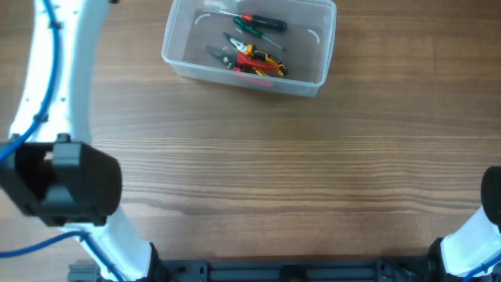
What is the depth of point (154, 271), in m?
0.695
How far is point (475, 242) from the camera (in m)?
0.594
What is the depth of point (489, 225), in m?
0.543
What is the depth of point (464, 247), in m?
0.625
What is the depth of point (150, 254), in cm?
69.1
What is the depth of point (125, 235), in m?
0.601
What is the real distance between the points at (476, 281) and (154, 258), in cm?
48.0
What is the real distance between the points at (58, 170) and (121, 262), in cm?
19.2
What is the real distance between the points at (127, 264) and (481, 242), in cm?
46.0
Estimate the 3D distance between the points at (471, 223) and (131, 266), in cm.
45.8
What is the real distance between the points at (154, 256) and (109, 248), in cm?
14.1
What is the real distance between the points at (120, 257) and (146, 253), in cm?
7.7
